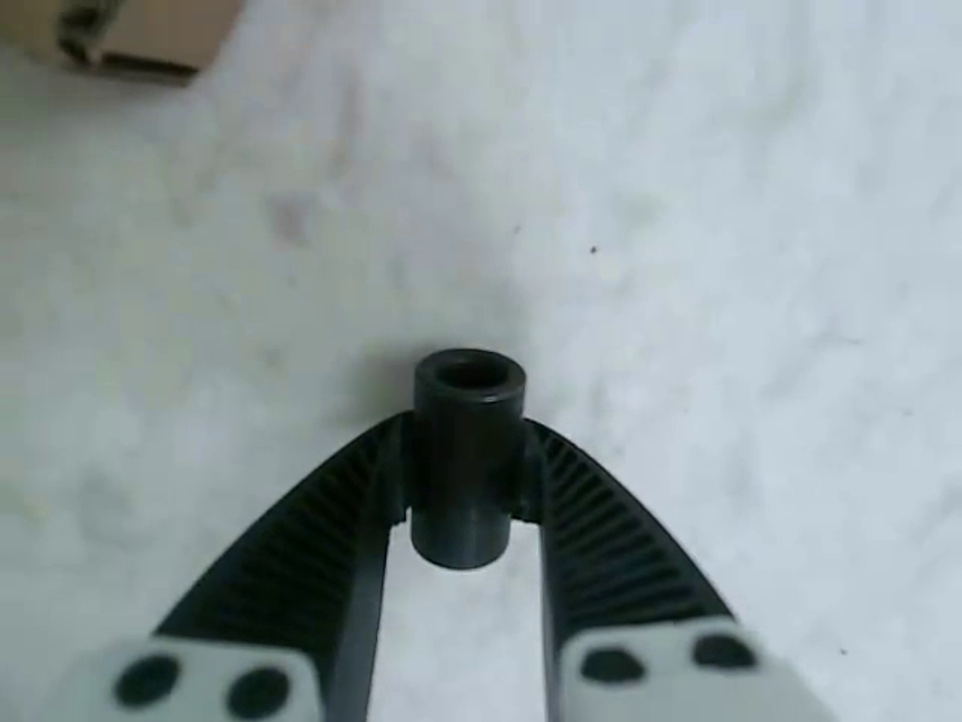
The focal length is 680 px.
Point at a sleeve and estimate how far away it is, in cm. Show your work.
Location: (468, 497)
Endpoints: (470, 349), (470, 569)
Apparent size = 569 - 349 = 220 px
Real size ~ 3.9 cm
Depth = focal length * real size / apparent size = 680 * 3.9 / 220 = 12.1 cm
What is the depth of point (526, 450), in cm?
11.7
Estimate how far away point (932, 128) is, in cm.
11.3
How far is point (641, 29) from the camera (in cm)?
10.6
